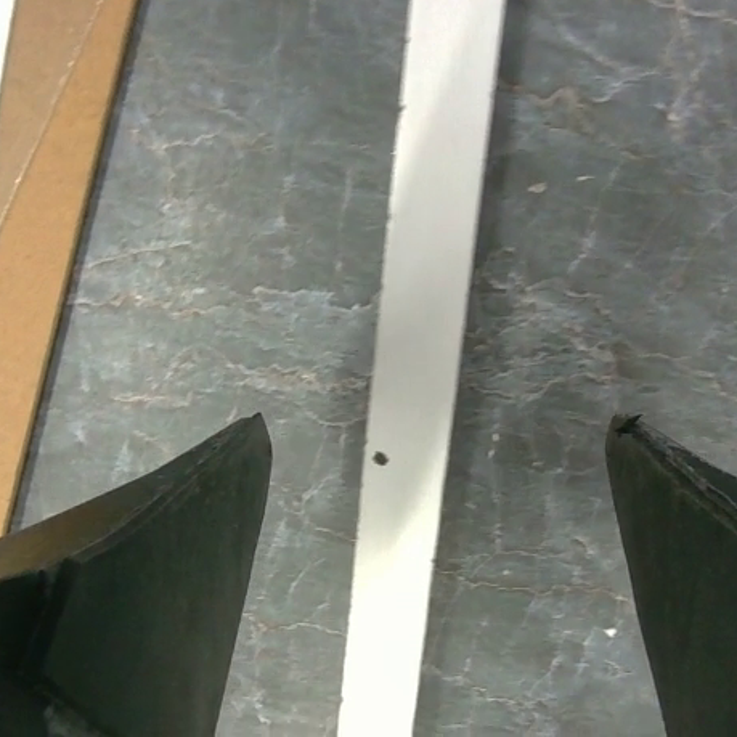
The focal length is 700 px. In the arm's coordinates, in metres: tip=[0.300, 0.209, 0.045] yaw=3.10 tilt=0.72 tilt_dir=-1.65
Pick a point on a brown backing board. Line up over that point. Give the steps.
Brown backing board: pixel (76, 2)
Spot straight below the gripper: (433, 393)
Error right in the image ≈ -0.085 m
Error up in the image ≈ 0.096 m
Image right, in the arm's axes = (cos(yaw), sin(yaw)) = (cos(3.10), sin(3.10)) = (-0.999, 0.042)
Image up, in the arm's axes = (-sin(yaw), cos(yaw)) = (-0.042, -0.999)
Move = error right × image right + error up × image up = -0.085 × (-0.999, 0.042) + 0.096 × (-0.042, -0.999) = (0.081, -0.099) m
New position = tip + move = (0.300, 0.209) + (0.081, -0.099) = (0.381, 0.110) m
Distance to move = √(0.081² + (-0.099)²) = 0.128 m
Already lined up (within 0.02 m)? 0.128 ≥ 0.02, so no
